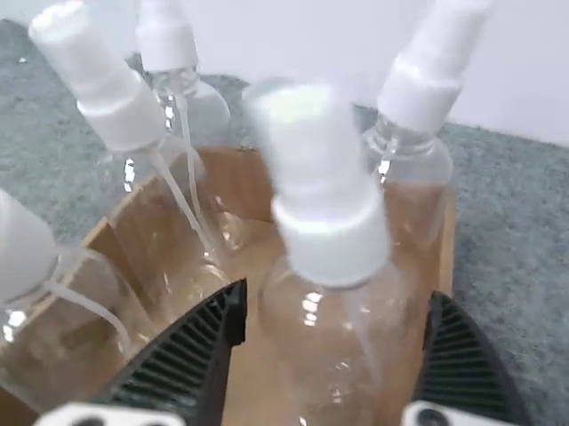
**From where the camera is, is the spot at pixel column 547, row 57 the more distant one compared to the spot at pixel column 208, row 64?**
no

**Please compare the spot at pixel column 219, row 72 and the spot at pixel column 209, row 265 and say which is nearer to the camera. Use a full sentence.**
In the comparison between the spot at pixel column 219, row 72 and the spot at pixel column 209, row 265, the closer to the camera is the spot at pixel column 209, row 265.

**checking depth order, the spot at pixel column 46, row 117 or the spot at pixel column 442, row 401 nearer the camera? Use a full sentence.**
Between the spot at pixel column 46, row 117 and the spot at pixel column 442, row 401, the one that comes first in depth is the spot at pixel column 442, row 401.

